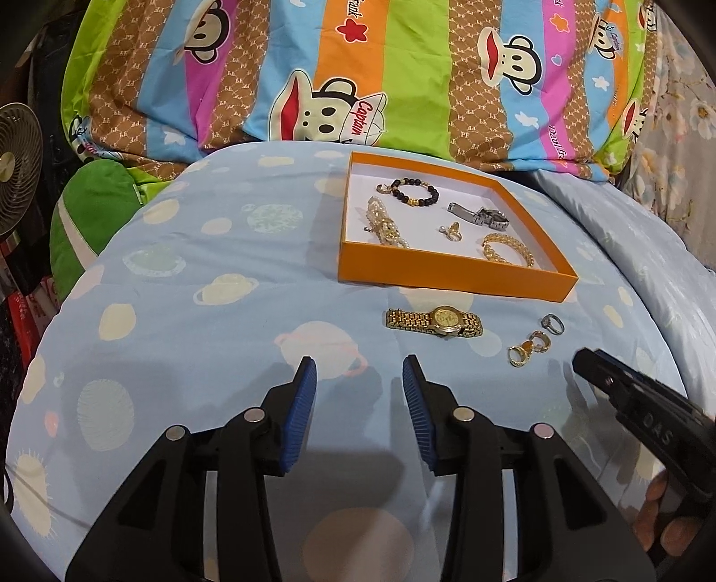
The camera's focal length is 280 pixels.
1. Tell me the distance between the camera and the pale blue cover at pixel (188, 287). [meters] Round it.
0.17 metres.
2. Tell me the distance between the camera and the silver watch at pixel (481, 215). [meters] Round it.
0.28 metres.
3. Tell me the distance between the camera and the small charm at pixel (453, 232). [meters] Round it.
0.25 metres.
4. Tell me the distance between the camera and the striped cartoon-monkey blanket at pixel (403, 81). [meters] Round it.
0.42 metres.
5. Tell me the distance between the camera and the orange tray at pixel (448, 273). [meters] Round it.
0.18 metres.
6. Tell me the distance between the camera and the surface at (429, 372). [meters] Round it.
0.15 metres.
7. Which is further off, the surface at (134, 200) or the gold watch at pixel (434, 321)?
The surface at (134, 200).
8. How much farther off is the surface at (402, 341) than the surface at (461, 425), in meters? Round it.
0.09 metres.
